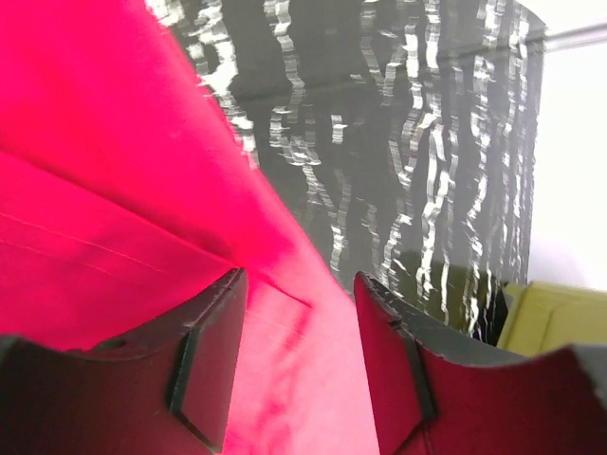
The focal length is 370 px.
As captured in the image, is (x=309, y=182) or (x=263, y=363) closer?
(x=263, y=363)

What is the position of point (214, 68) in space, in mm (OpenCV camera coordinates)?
(-38, -68, 153)

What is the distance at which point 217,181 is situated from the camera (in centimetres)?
13.8

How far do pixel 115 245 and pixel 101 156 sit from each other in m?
0.03

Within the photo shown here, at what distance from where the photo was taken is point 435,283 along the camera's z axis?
0.35m

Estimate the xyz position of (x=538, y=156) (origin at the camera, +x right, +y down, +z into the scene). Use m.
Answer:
(0.371, -0.118, 0.582)

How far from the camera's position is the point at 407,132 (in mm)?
274

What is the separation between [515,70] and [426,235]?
0.28 metres

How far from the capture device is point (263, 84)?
0.565 ft

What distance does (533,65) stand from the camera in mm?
504

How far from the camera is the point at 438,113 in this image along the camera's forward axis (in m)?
0.31

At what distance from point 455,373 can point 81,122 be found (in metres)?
0.12

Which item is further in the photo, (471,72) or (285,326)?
(471,72)

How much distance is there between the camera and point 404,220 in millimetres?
287

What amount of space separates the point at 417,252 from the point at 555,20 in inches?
17.97

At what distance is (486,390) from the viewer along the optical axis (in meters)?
0.05

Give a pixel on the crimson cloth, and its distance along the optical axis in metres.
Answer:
(115, 190), 0.117 metres

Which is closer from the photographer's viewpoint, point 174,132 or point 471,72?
point 174,132
